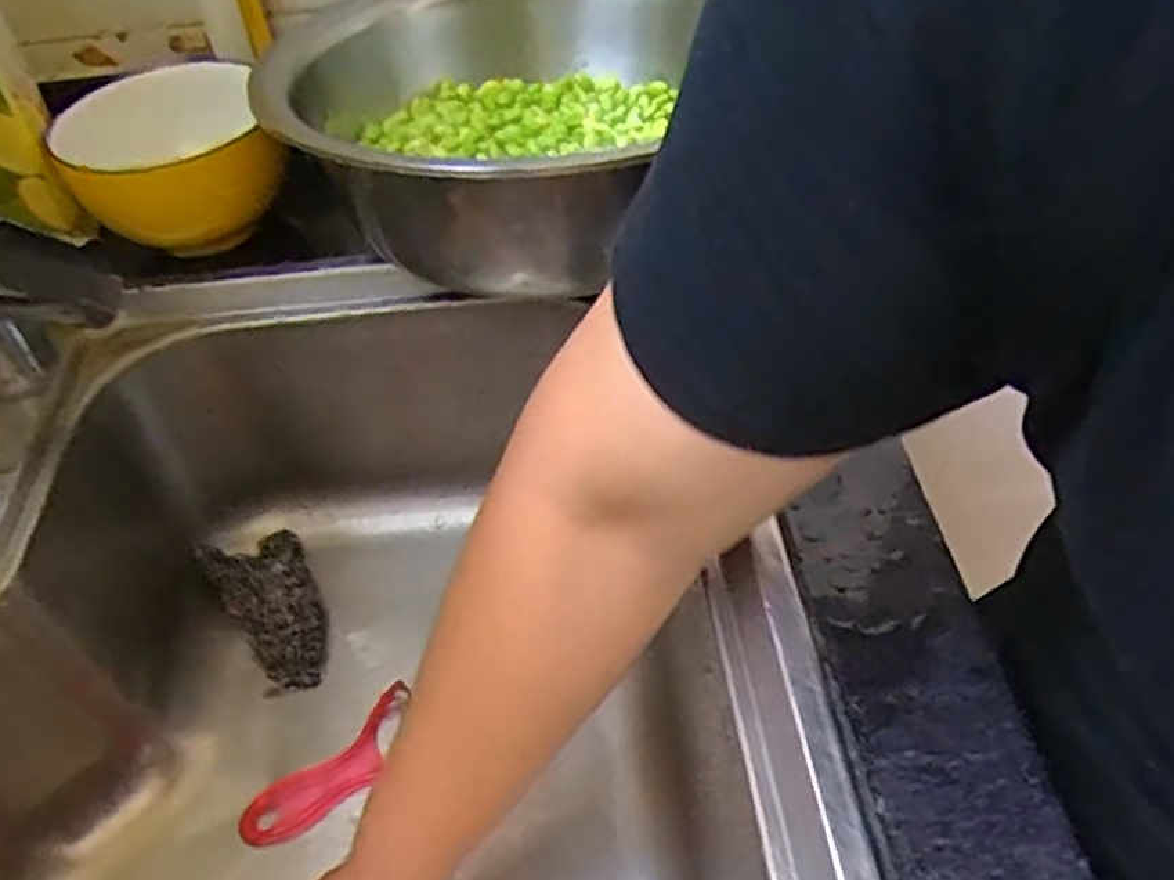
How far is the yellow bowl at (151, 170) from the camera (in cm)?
56.1
